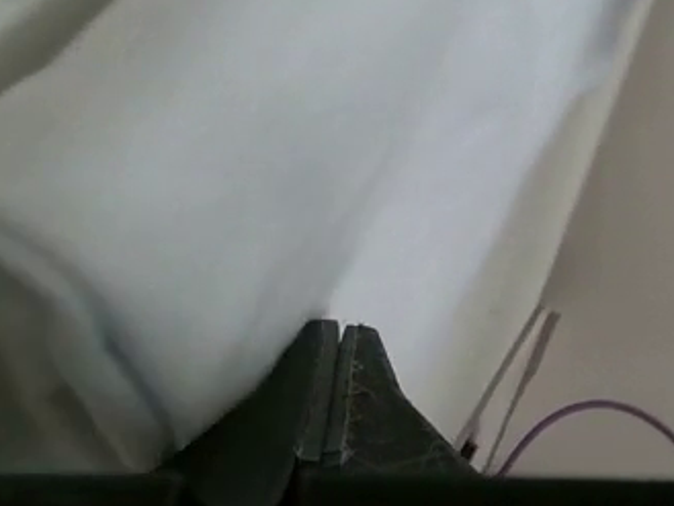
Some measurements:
1. depth check: point (x=316, y=144) vs point (x=130, y=62), which is farther
Point (x=316, y=144).
2. Point (x=181, y=236) — depth? Roughly is fine. Write numbers in words.
Ninety-seven millimetres.
3. What's the z-distance of point (x=304, y=427) from the camera? Roughly is fine. Write numbers in words.
Ninety-four millimetres.
4. distance camera point (x=672, y=70)
Roughly is fine. Write numbers in words.
Six hundred forty-six millimetres.
5. What's the camera depth reading for point (x=3, y=232)? Roughly is fine. Write numbers in words.
Seventy-six millimetres.
6. Can you tell how far point (x=345, y=277) is from the camera? Roughly is fine. Write numbers in words.
One hundred sixty-five millimetres.
